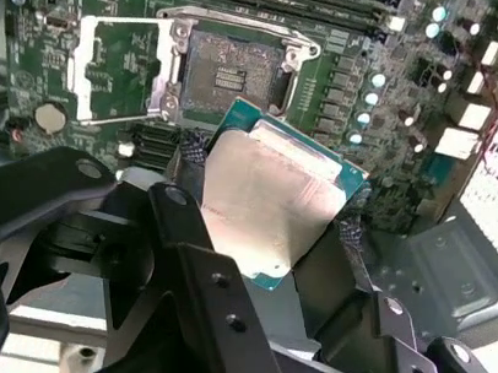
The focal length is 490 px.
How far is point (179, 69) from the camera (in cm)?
31.0
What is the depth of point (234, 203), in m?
0.146
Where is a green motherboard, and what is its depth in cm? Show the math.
Position in the image: (136, 42)
Endpoints: (10, 88), (456, 88)
Apparent size = 456 - 10 = 446 px
Real size ≈ 29.3 cm
Distance from the camera = focal length * real size / apparent size = 490 * 29.3 / 446 = 32.2 cm
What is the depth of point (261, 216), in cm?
14.9
